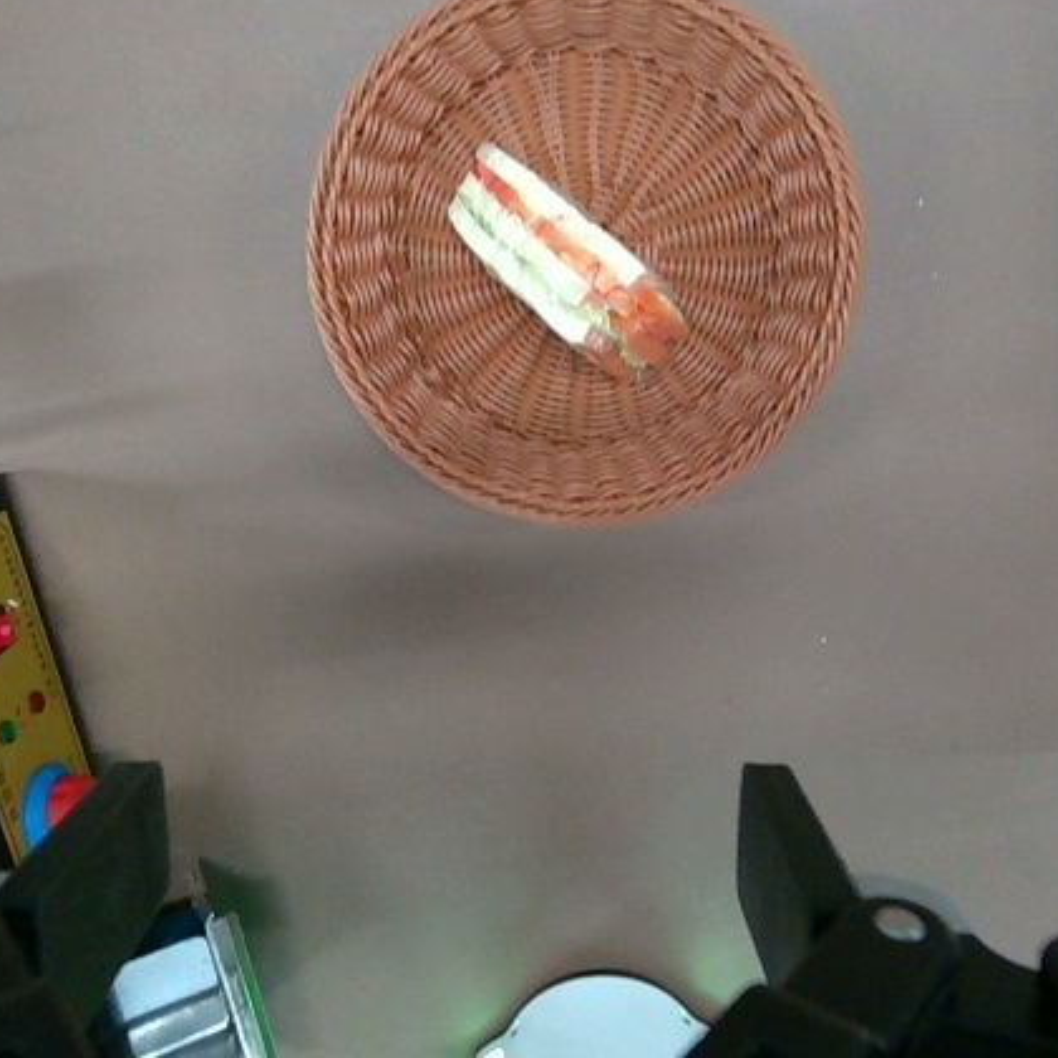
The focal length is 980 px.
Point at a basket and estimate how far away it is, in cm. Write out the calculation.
Position in the image: (613, 74)
Endpoints: (308, 240), (860, 240)
Apparent size = 860 − 308 = 552 px
Actual size ≈ 28.9 cm
Depth = focal length × actual size / apparent size = 980 × 28.9 / 552 = 51.3 cm
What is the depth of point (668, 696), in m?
0.64
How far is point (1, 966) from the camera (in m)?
0.10
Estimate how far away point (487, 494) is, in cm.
54.9
